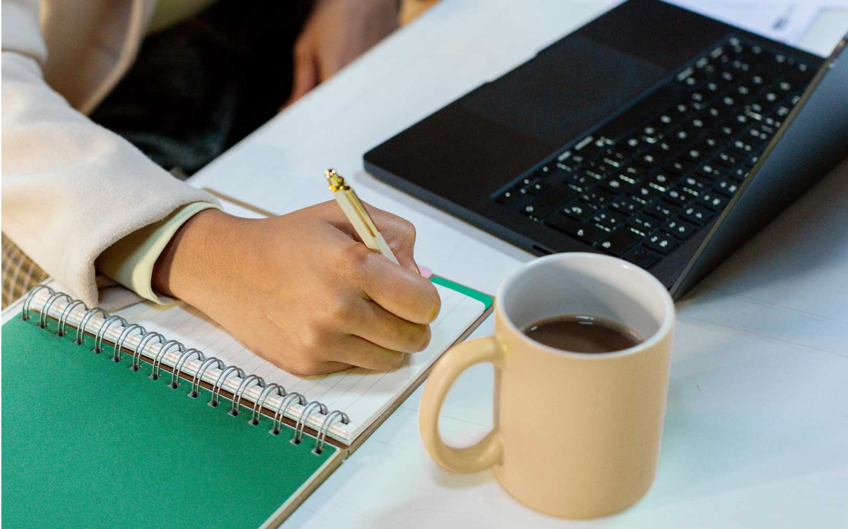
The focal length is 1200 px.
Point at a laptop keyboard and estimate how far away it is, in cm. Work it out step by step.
Position in the image: (666, 154)
Edge pixels: (554, 228), (804, 62)
Span in pixels = sqrt((804 - 554)**2 + (228 - 62)**2) = 300 px
True span ~ 18.9 cm
Distance from the camera = focal length * true span / span in pixels = 1200 * 18.9 / 300 = 75.6 cm
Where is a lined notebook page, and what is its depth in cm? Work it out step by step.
Position in the image: (323, 387)
Edge pixels: (31, 305), (425, 369)
Span in pixels = sqrt((425 - 31)**2 + (369 - 305)**2) = 399 px
True span ~ 21.4 cm
Distance from the camera = focal length * true span / span in pixels = 1200 * 21.4 / 399 = 64.4 cm
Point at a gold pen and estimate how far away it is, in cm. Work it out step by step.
Position in the image: (357, 215)
Edge pixels: (327, 170), (395, 264)
Span in pixels = sqrt((395 - 327)**2 + (264 - 170)**2) = 116 px
True span ~ 5.8 cm
Distance from the camera = focal length * true span / span in pixels = 1200 * 5.8 / 116 = 60.0 cm
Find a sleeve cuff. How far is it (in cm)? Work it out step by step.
Position in the image: (145, 252)
Edge pixels: (114, 280), (205, 202)
Span in pixels = sqrt((205 - 114)**2 + (280 - 202)**2) = 120 px
True span ~ 6.9 cm
Distance from the camera = focal length * true span / span in pixels = 1200 * 6.9 / 120 = 69.0 cm
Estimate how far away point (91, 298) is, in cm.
67.9
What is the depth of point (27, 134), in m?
0.724
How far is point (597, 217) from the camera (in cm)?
70.7
